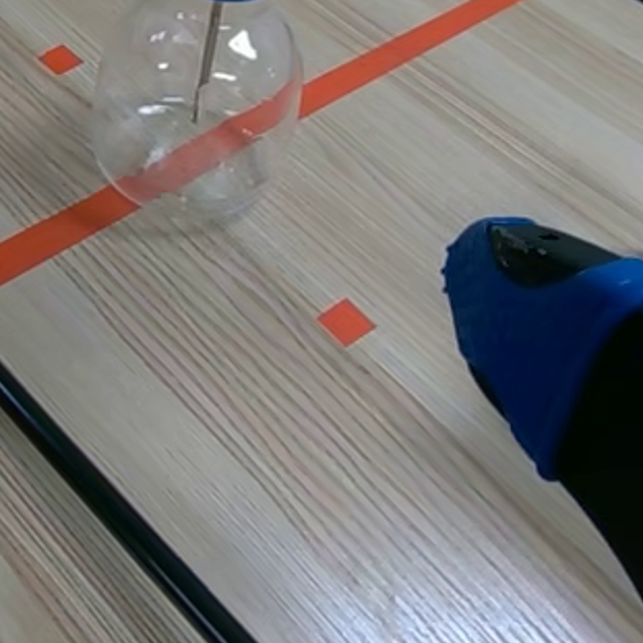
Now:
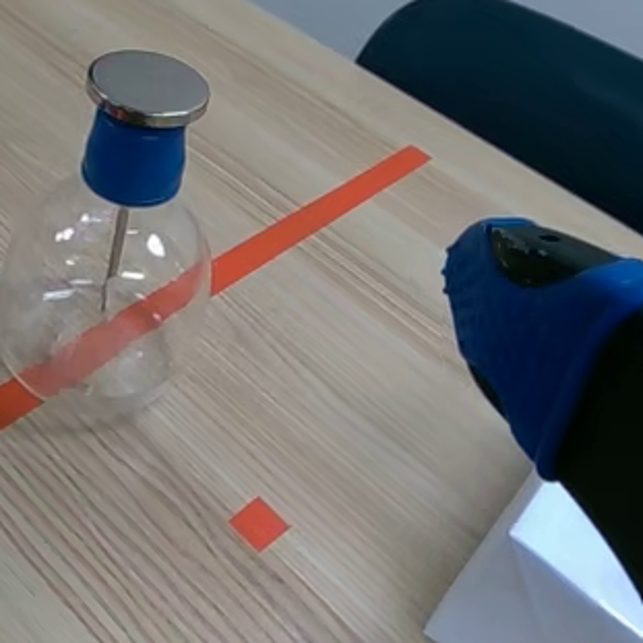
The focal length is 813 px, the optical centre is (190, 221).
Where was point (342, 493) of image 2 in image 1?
[429, 299]
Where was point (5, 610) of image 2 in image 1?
[106, 384]
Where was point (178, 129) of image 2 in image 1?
out of view
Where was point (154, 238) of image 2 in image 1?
[246, 36]
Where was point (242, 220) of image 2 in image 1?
[335, 49]
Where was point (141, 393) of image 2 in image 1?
[232, 200]
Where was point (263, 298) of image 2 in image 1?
[354, 121]
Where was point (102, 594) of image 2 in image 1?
[196, 374]
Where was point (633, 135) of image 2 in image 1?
out of view
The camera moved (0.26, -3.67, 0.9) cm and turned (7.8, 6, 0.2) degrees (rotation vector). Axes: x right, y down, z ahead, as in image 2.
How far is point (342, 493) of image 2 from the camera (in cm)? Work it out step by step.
Match in image 1: (429, 299)
Lens distortion: small
Corrected for the turn = (429, 299) rotated by (-7.8, -6, -0.2) degrees = (344, 409)
Disparity in y = 409 - 493 = -84 px
Pixels from centre = 409 - 221 = 188 px
Depth = (focal length × move down - pixels from centre × move ahead) / disparity = (813 × (-3.67) - 188 × 0.9) / (-84) = (-2983.71 - 169.2) / (-84) = -3152.91 / (-84) = 37.5 cm
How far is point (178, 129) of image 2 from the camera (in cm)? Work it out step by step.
Match in image 1: out of view, so can't triangulate
Estimated depth ≈ 30.6 cm
